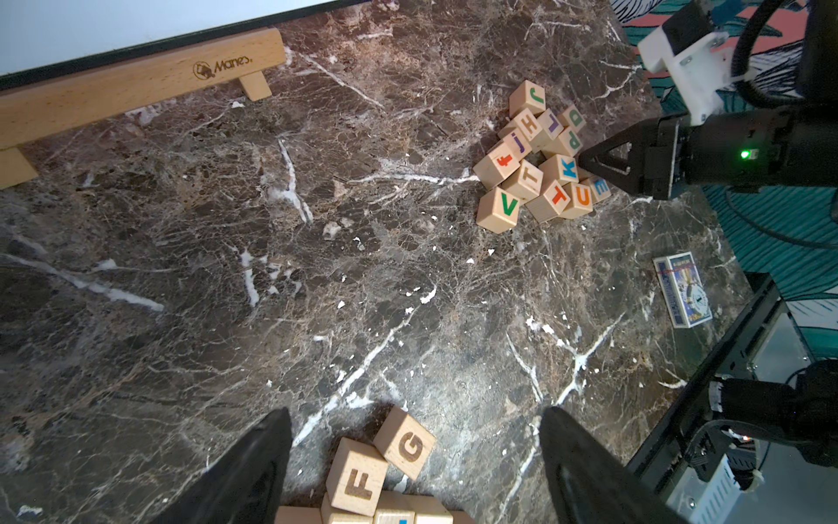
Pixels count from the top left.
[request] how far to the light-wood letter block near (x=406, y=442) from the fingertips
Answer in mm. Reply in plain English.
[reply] The light-wood letter block near (x=406, y=442) is located 134 mm from the end effector's fingertips.
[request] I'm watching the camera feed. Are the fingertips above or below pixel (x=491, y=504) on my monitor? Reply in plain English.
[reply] The fingertips appear above pixel (x=491, y=504) in the picture.
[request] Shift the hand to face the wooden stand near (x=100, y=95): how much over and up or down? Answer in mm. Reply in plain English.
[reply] The lateral and vertical move bringing the gripper in line with the wooden stand near (x=100, y=95) is 171 mm left and 88 mm up.
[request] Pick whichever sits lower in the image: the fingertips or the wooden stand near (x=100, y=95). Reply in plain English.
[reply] In the image, the fingertips appear lower than the wooden stand near (x=100, y=95).
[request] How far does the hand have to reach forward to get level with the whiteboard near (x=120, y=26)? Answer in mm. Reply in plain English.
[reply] The along-axis distance from the fingertips to the whiteboard works out to 139 mm.
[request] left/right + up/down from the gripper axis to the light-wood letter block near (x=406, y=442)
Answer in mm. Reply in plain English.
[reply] The in-plane displacement from the gripper axis to the light-wood letter block near (x=406, y=442) amounts to 4 mm left and 117 mm down.
